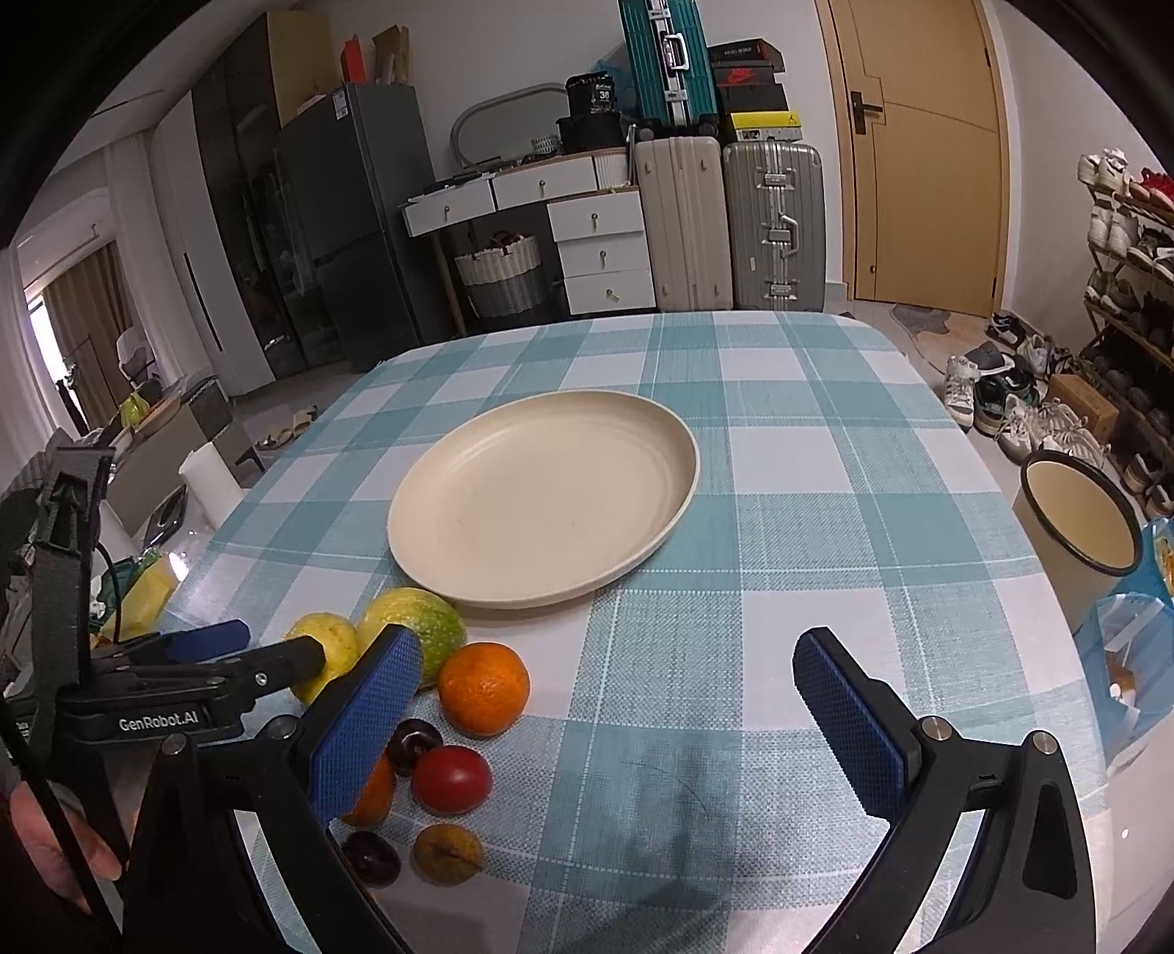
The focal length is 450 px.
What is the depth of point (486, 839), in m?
0.154
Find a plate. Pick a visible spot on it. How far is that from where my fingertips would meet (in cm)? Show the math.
Where the fingertips would meet: pixel (611, 633), depth ≈ 12.9 cm
Plate: pixel (543, 500), depth ≈ 31.3 cm
Forward = object depth − fingertip depth = 31.3 − 12.9 = 18.4 cm
Right of the fingertips ≈ -4.6 cm
Down from the fingertips ≈ -4.3 cm
Straight-line distance = √(forward² + right² + down²) = √(18.4² + (-4.6)² + (-4.3)²) = 19.4 cm
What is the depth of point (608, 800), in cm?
16.4
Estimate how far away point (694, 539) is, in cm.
26.7
